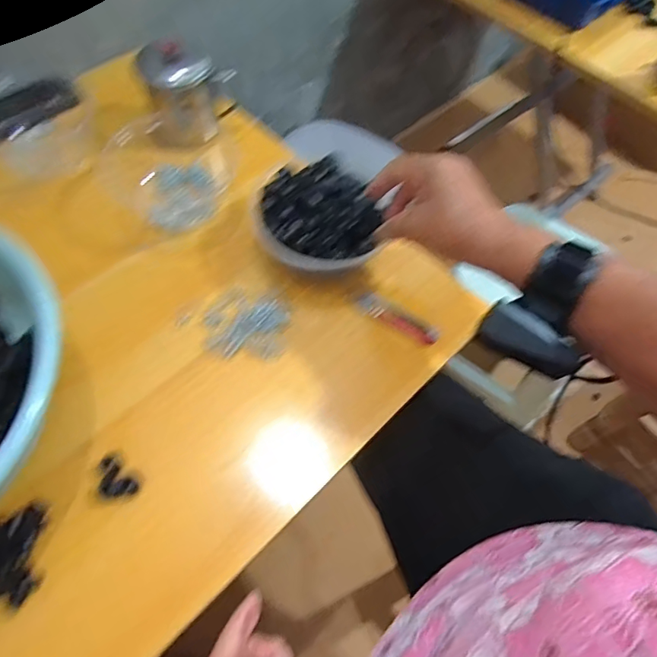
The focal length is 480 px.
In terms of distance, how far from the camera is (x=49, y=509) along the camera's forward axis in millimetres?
373

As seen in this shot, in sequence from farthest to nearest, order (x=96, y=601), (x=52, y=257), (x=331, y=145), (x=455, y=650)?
(x=331, y=145)
(x=52, y=257)
(x=96, y=601)
(x=455, y=650)

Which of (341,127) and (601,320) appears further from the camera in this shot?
(341,127)

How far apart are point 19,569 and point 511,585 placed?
0.338 meters

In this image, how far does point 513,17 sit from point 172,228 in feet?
2.118

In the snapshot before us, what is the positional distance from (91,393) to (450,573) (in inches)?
12.85

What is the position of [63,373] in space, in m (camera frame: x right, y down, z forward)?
(-0.229, 0.039, 0.416)

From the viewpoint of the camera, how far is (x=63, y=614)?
357 millimetres

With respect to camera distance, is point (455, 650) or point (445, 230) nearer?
point (455, 650)

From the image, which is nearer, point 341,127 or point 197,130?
point 197,130

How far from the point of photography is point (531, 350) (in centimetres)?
34.6

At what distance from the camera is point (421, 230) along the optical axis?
15.44 inches

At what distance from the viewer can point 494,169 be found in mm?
1246

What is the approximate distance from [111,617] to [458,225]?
1.338 feet

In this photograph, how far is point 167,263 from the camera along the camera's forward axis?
504 millimetres

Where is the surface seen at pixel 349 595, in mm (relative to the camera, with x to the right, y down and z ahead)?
(34, 437, 788)

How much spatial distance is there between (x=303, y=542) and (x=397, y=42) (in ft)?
3.421

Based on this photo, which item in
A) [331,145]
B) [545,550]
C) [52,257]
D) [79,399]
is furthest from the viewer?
[331,145]

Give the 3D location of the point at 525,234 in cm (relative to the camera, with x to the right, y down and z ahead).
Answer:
(14.5, -6.9, 35.5)

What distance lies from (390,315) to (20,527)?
1.163 ft

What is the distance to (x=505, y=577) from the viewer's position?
0.962 feet

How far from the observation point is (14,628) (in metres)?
0.342

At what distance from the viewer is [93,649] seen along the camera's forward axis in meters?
0.361
